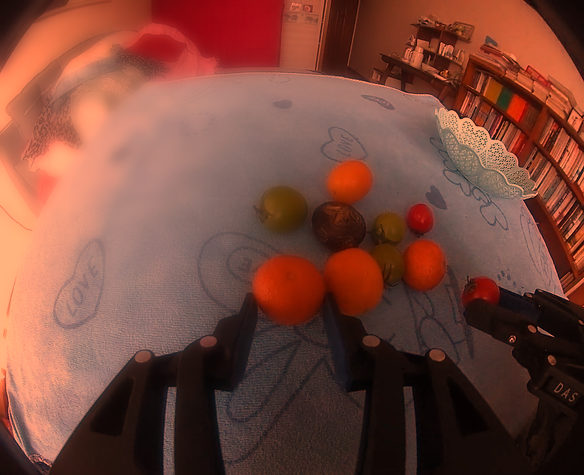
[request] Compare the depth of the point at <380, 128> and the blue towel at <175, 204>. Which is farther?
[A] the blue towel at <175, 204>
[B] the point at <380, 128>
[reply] B
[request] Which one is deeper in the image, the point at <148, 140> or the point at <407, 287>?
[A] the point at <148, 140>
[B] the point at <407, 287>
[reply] A
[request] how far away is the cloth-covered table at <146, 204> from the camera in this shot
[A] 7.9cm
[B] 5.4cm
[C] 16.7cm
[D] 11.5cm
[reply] C
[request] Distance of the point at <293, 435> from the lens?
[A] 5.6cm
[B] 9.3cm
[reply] B
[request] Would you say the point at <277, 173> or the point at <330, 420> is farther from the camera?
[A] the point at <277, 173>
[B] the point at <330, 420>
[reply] A
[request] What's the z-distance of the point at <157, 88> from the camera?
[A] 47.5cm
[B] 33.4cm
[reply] B
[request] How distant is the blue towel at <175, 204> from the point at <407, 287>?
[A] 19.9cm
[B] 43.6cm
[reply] A
